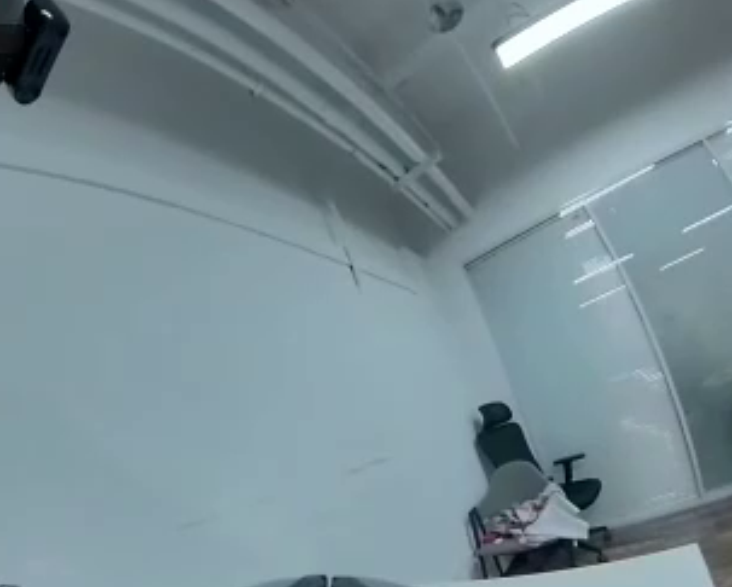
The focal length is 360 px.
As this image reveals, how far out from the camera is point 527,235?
285.3 cm

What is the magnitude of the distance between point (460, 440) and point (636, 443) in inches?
51.17

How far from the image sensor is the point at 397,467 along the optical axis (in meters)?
1.49

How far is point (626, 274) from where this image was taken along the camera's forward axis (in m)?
2.38

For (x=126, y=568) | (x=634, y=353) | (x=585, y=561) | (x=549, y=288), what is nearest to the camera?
(x=126, y=568)

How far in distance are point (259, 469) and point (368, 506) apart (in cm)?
51.4

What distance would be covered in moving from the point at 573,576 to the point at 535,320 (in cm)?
238.0

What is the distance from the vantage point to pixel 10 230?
0.74 m

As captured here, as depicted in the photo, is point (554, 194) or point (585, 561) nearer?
point (585, 561)

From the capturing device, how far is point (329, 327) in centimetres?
161.9

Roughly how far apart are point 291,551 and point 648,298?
2700 mm

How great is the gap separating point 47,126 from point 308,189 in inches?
54.66

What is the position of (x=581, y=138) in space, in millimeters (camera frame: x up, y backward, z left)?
(1281, -2727, -1674)

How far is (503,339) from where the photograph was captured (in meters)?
2.79

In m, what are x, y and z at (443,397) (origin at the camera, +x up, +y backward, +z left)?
(-0.637, -2.209, -0.495)

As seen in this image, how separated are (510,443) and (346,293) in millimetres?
1609

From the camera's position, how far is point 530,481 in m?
1.81

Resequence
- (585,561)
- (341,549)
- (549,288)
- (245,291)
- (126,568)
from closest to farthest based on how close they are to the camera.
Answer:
(126,568) → (341,549) → (245,291) → (585,561) → (549,288)

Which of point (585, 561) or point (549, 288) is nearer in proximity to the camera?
point (585, 561)

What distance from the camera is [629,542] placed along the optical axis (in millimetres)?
1683

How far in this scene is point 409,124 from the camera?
8.897 ft

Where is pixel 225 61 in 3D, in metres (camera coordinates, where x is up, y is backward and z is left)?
(0.983, -1.403, 0.545)

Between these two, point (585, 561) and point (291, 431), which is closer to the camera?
point (291, 431)
